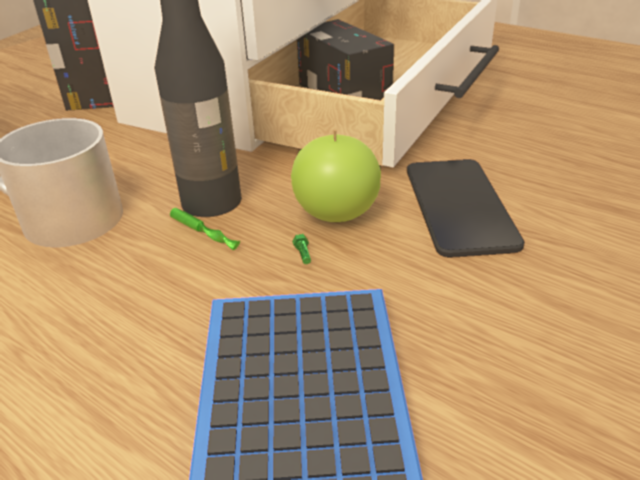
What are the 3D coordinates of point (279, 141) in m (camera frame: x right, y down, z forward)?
(-0.045, -0.110, 0.682)

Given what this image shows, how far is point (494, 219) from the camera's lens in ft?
1.802

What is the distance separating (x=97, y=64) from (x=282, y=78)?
232 mm

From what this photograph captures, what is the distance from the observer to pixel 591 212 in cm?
56.8

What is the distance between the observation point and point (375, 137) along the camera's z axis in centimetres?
62.2

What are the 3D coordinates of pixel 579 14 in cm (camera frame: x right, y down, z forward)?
(114.5, -99.5, 270.7)

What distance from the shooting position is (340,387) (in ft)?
1.271

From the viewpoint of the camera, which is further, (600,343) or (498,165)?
(498,165)

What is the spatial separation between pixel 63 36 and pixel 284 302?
0.503 metres

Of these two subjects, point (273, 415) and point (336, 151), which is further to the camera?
point (336, 151)

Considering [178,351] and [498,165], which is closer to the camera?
[178,351]

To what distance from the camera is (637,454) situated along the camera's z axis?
1.183 feet

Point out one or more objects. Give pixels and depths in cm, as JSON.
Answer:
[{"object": "phone", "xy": [463, 209], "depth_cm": 56.4}, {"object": "box", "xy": [345, 61], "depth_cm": 69.5}]

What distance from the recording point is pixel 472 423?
0.382 m

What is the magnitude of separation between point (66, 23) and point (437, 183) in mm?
487

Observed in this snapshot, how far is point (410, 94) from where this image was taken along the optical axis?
0.621 meters

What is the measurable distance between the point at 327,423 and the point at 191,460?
81mm

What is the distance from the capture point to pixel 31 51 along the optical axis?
1.004 meters
